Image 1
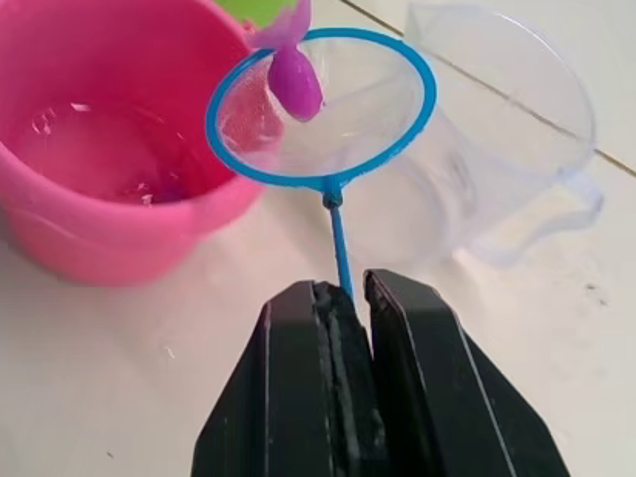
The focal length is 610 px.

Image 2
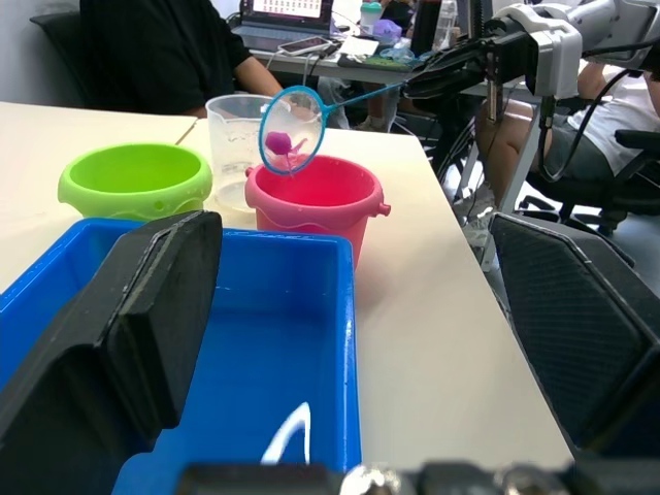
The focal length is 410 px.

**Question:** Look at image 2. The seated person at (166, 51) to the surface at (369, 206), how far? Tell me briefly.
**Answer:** I'd say 30.9 inches.

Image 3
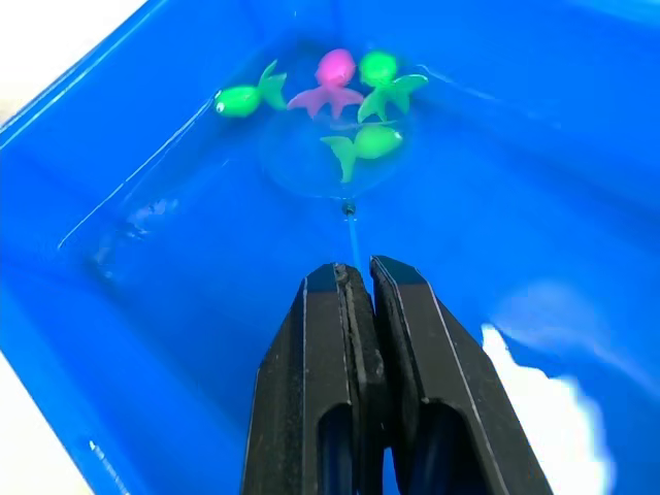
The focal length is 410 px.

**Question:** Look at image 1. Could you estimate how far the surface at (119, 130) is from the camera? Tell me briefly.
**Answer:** Maybe 10.4 inches.

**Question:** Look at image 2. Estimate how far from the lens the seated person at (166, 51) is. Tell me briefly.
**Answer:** About 34.3 inches.

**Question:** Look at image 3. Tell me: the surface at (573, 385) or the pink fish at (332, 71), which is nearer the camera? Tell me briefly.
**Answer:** That would be the surface at (573, 385).

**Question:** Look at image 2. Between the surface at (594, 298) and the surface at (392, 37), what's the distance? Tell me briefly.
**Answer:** That's roughly 62.7 inches.

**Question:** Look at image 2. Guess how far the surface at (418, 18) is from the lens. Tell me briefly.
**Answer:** It's about 49.6 inches away.

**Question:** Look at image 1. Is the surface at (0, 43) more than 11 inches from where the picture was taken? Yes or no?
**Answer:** No.

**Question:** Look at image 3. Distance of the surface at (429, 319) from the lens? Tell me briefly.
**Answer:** Roughly 2.6 inches from the viewpoint.

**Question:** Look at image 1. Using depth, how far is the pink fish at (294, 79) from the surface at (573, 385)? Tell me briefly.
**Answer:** approx 8.9 inches

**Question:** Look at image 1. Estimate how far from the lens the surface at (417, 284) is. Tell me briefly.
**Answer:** I'd estimate 3.2 inches.

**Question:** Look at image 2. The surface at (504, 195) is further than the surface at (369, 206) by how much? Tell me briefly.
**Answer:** Something like 40.3 inches.

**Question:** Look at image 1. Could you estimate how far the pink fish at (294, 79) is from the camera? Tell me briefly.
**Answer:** 7.4 inches, roughly.

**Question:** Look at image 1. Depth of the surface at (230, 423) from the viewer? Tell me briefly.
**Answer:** The depth is 2.5 inches.

